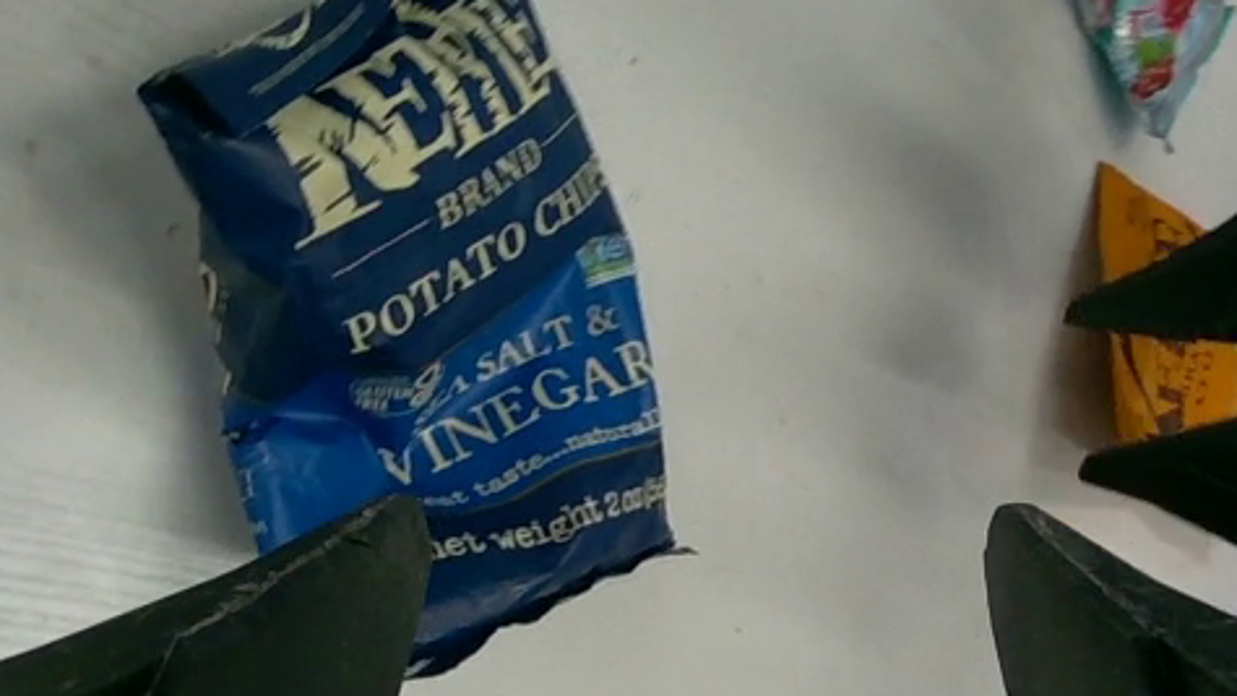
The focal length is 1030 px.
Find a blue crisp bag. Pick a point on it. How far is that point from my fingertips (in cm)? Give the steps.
Where the fingertips would meet: pixel (701, 521), depth ≈ 14.9 cm
Blue crisp bag: pixel (420, 272), depth ≈ 24.3 cm
Forward = object depth - fingertip depth = 24.3 - 14.9 = 9.4 cm
Right of the fingertips ≈ -7.0 cm
Down from the fingertips ≈ -4.9 cm
Distance = sqrt(forward^2 + right^2 + down^2) = sqrt(9.4^2 + (-7.0)^2 + (-4.9)^2) = 12.7 cm
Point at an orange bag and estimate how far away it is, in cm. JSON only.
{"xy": [1170, 384], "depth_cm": 55.5}
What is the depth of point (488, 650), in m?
0.333
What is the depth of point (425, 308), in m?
0.248
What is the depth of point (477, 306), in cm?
26.5
